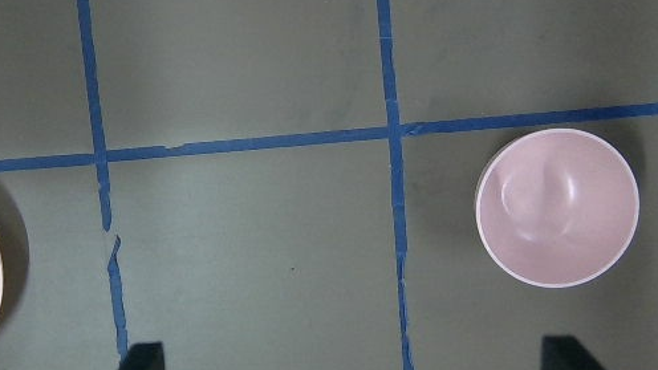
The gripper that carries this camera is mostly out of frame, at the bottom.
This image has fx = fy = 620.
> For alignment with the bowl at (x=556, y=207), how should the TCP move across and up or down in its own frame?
right: 0.192 m, then down: 0.040 m
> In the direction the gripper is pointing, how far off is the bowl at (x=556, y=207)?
0.343 m
